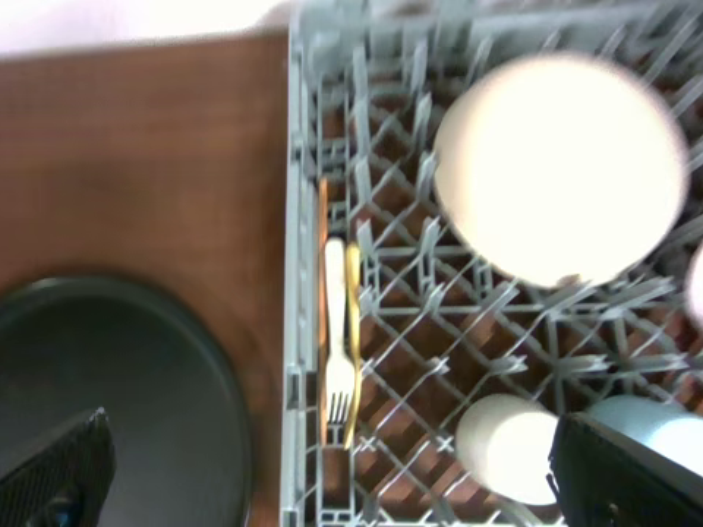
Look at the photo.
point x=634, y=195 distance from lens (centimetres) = 36
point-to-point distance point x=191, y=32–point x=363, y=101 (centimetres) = 24
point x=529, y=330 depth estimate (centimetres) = 42
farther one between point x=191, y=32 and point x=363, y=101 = point x=191, y=32
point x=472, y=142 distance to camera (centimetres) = 36
